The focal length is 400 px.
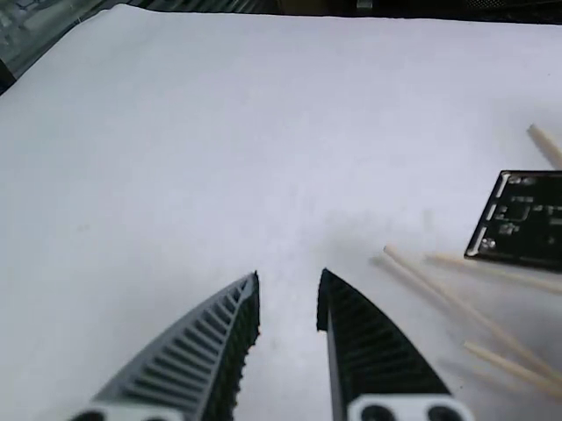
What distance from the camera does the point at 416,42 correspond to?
38.3 cm

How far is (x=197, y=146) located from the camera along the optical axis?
336mm

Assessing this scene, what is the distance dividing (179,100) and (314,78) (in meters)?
0.130

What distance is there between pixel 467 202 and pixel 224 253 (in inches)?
6.41

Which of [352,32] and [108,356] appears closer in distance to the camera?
[108,356]

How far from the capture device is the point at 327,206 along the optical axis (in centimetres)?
27.4

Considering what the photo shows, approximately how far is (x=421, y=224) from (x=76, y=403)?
0.741ft

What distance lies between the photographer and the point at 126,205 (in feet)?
0.996

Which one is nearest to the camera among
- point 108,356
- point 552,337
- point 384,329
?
point 384,329

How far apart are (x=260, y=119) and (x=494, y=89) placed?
0.638 feet

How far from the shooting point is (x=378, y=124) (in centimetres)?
31.9

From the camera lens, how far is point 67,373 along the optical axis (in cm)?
22.7

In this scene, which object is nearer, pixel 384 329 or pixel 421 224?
pixel 384 329

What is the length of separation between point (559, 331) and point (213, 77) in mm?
347

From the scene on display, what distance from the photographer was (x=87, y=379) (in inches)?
8.78

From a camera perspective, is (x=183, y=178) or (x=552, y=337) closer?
(x=552, y=337)

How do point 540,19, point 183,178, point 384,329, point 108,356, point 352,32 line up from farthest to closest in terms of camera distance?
point 540,19 > point 352,32 > point 183,178 > point 108,356 > point 384,329

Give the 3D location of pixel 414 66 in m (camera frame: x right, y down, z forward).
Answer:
(0.120, -0.130, 0.360)

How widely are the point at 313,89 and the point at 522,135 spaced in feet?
0.568

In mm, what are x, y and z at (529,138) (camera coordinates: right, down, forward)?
(178, -52, 286)

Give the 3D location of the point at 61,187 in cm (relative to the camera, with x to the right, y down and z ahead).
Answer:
(-18.1, -1.9, 32.7)

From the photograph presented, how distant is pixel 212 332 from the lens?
101mm

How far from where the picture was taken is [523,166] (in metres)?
0.271
